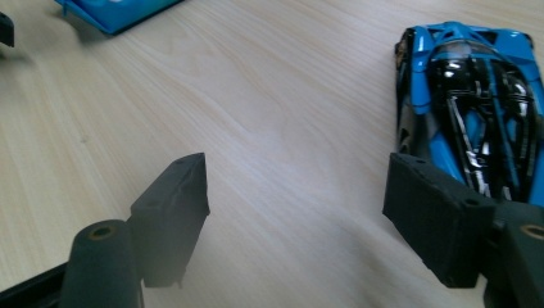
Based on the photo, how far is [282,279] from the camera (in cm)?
12.2

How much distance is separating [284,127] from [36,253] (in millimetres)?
148

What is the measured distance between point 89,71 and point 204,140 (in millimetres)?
135

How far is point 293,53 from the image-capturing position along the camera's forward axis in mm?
210

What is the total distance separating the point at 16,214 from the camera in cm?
15.7

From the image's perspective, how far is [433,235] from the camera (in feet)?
0.240

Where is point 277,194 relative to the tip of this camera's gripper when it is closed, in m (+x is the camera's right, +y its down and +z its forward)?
(-0.006, 0.015, 0.034)

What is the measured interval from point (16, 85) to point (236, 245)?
237 mm

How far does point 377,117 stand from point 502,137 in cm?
6.2

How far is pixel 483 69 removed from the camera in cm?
13.4

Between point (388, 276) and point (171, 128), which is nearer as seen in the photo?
point (388, 276)

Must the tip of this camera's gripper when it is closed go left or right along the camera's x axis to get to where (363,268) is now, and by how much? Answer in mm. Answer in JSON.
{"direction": "right", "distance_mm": 31}

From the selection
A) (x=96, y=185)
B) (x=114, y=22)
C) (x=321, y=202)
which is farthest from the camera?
(x=114, y=22)

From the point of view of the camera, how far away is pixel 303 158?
15.6 centimetres

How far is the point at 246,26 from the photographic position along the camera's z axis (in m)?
0.237

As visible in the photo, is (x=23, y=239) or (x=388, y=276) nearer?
(x=388, y=276)

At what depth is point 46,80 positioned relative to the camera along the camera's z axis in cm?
22.7

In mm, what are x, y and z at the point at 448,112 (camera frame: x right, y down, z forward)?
(81, -19, 127)

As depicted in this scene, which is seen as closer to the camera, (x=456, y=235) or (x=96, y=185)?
(x=456, y=235)

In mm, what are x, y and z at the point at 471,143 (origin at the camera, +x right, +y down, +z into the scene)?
(86, -4, 118)

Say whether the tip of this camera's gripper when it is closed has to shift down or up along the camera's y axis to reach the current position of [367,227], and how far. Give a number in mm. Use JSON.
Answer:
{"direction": "down", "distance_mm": 28}

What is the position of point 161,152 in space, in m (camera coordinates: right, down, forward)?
(-0.068, -0.001, 0.171)

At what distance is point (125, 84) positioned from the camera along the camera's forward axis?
21.2 centimetres

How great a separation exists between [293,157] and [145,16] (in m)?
0.212

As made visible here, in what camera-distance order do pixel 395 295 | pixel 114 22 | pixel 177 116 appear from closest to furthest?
1. pixel 395 295
2. pixel 177 116
3. pixel 114 22

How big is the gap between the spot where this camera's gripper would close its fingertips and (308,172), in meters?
0.040

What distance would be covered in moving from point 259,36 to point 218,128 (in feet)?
0.321
